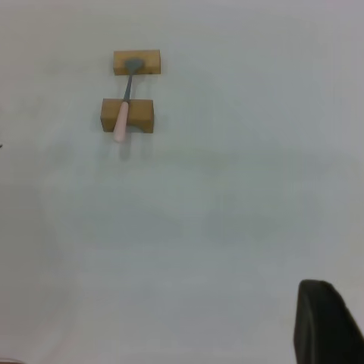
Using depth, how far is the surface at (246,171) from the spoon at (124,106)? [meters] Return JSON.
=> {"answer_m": 0.163}
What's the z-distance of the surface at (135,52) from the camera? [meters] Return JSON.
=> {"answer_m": 0.610}
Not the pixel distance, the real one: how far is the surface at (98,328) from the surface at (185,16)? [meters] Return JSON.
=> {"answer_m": 0.445}
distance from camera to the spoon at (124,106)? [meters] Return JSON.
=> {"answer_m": 0.543}
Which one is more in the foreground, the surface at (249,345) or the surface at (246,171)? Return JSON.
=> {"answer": "surface at (249,345)"}
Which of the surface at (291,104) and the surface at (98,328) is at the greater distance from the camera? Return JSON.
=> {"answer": "surface at (291,104)"}
